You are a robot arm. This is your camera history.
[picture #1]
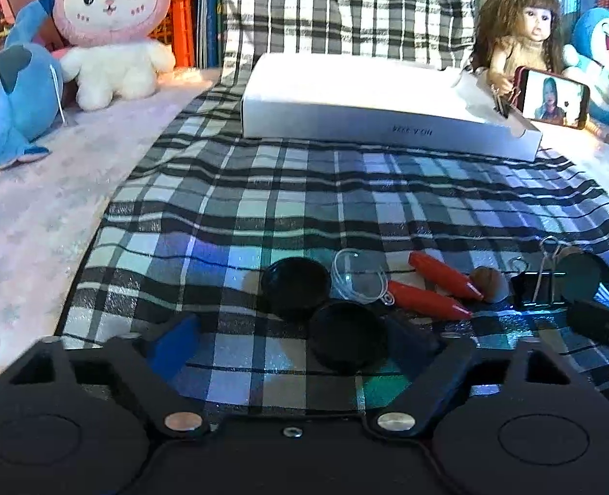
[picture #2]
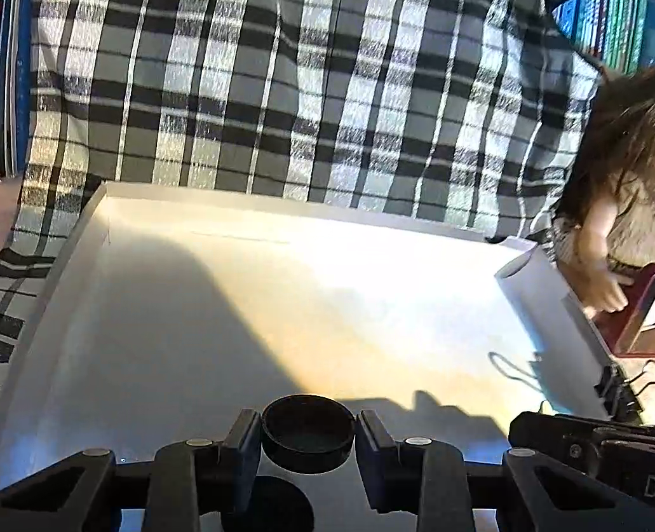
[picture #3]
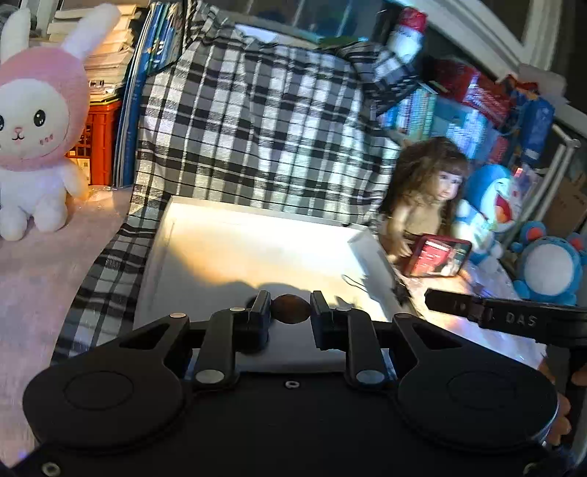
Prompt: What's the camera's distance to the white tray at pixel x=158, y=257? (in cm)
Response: roughly 26.6 cm

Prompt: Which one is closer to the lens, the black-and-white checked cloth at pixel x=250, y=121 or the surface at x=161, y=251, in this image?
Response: the surface at x=161, y=251

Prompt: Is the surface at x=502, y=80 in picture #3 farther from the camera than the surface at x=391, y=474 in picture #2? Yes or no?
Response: yes

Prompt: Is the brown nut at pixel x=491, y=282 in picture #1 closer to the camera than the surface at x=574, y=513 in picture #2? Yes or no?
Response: no

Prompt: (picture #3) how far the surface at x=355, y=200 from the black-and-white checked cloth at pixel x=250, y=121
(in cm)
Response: roughly 20.6 cm

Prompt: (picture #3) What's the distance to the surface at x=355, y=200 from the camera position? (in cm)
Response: roughly 43.3 cm

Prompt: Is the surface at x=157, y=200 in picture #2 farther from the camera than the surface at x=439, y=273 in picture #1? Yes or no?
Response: yes

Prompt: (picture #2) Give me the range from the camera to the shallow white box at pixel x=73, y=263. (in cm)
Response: roughly 21.0 cm

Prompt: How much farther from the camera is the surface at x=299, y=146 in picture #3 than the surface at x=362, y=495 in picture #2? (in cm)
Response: 20.9 cm

